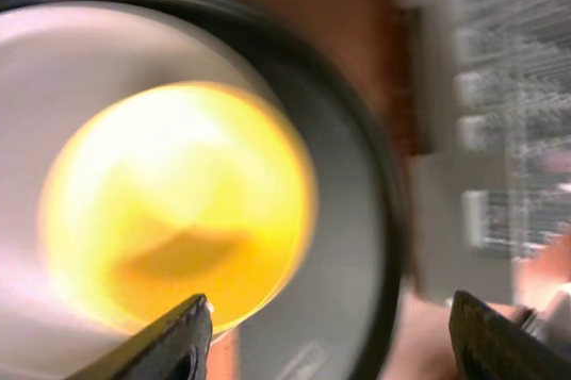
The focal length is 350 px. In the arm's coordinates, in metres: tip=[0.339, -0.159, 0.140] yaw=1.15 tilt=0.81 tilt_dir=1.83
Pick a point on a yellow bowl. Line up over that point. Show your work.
Yellow bowl: pixel (177, 215)
Going straight down, the gripper lands at: (181, 247)
Offset right in the picture ≈ -0.002 m
Offset up in the picture ≈ 0.019 m
Picture right, in the arm's axes = (cos(yaw), sin(yaw)) = (cos(1.15), sin(1.15)) = (0.408, 0.913)
Picture up, in the arm's axes = (-sin(yaw), cos(yaw)) = (-0.913, 0.408)
Move = offset right * picture right + offset up * picture up = -0.002 * (0.408, 0.913) + 0.019 * (-0.913, 0.408) = (-0.018, 0.006) m
Target = tip + move = (0.339, -0.159) + (-0.018, 0.006) = (0.321, -0.153) m
Length of the move = sqrt((-0.018)^2 + 0.006^2) = 0.019 m
Lined up before moving (within 0.02 m)? 0.019 < 0.02, so yes
